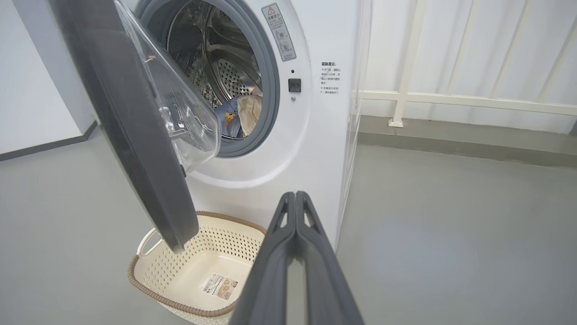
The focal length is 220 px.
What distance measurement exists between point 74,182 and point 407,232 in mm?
1298

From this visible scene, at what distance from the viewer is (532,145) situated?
0.793 metres

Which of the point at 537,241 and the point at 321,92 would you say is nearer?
the point at 321,92

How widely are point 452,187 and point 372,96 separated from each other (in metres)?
0.441

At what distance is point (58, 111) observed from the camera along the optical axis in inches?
45.13

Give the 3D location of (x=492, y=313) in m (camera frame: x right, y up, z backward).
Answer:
(0.406, -0.306, -0.419)

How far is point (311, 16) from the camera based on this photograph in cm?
28.9

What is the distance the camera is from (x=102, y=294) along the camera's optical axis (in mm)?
513

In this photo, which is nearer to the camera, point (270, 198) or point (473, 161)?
point (270, 198)

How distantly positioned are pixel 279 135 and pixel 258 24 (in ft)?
0.598

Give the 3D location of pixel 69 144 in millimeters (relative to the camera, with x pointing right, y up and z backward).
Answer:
(-1322, 95, -1292)

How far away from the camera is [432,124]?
947mm

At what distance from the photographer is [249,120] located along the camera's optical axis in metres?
0.562

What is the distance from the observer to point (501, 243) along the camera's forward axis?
0.560 m

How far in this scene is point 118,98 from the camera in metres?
0.140

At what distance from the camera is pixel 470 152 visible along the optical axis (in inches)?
33.63

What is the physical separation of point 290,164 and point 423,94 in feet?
2.338

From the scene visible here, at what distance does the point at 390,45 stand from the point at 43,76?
1637 millimetres

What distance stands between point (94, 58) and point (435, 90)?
1.016 meters

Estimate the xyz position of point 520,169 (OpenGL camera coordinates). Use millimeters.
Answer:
(920, -36, -849)

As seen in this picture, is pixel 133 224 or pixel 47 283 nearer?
pixel 47 283

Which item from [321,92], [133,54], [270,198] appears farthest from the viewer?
[270,198]

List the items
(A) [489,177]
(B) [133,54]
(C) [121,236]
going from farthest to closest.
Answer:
(A) [489,177], (C) [121,236], (B) [133,54]
